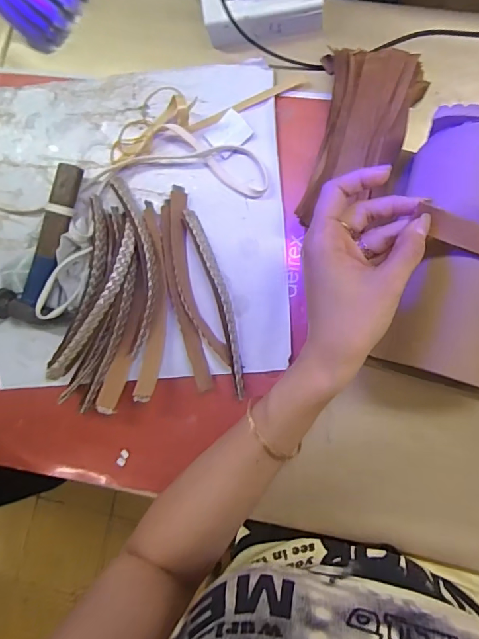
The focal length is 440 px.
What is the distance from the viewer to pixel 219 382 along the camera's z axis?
1.427ft

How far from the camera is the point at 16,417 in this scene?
1.574 ft

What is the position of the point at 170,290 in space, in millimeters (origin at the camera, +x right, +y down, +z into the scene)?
(-62, -34, 436)

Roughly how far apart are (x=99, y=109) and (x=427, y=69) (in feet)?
1.134

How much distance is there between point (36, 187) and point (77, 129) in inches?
2.93

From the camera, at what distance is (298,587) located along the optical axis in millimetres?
270

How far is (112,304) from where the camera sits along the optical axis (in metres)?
0.430

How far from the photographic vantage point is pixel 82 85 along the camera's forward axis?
1.560 ft

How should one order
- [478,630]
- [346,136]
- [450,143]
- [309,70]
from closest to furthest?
[478,630], [450,143], [346,136], [309,70]

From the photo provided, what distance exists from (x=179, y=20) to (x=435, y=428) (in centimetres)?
49.9

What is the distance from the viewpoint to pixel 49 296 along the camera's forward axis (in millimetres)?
453

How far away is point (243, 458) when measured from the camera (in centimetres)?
31.3

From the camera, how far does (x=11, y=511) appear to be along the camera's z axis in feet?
4.129

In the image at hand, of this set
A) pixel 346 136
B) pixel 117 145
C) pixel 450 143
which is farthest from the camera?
pixel 117 145

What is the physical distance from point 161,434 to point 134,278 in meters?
0.155

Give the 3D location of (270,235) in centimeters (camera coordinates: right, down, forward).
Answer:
(3.4, -8.7, 42.4)

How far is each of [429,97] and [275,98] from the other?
0.157 metres

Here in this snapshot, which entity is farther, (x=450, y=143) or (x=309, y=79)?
(x=309, y=79)

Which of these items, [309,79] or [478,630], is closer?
[478,630]

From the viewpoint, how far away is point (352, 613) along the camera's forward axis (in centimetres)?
25.5

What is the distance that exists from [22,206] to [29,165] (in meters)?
0.046

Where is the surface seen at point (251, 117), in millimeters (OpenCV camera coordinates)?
(14, -211, 430)

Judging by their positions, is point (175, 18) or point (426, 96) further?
point (175, 18)
